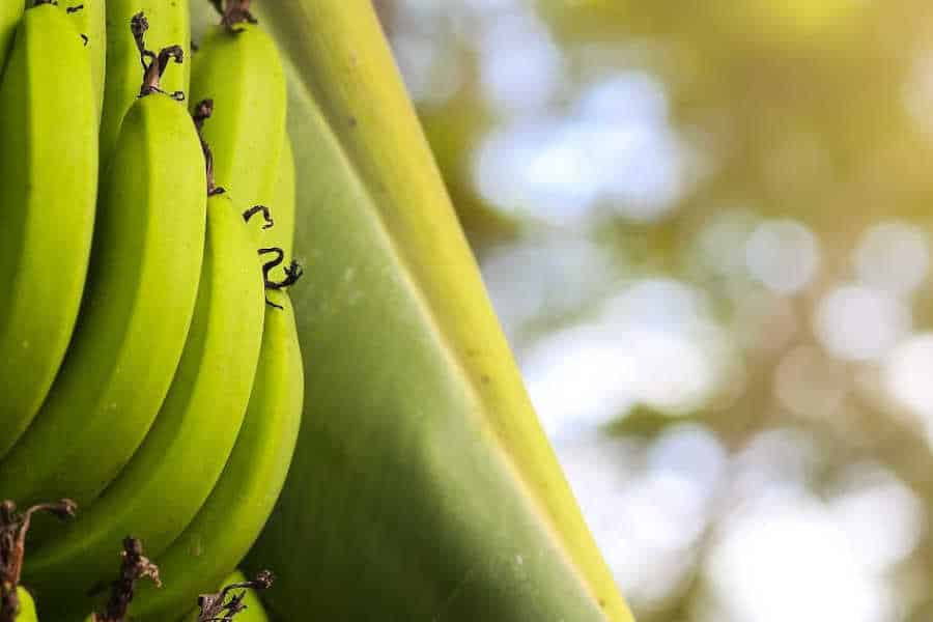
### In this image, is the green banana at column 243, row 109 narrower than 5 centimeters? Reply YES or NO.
YES

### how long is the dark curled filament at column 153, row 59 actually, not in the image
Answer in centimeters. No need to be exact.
3 centimeters

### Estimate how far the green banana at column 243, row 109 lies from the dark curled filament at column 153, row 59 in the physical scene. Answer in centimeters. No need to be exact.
7 centimeters

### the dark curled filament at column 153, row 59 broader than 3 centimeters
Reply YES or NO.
NO

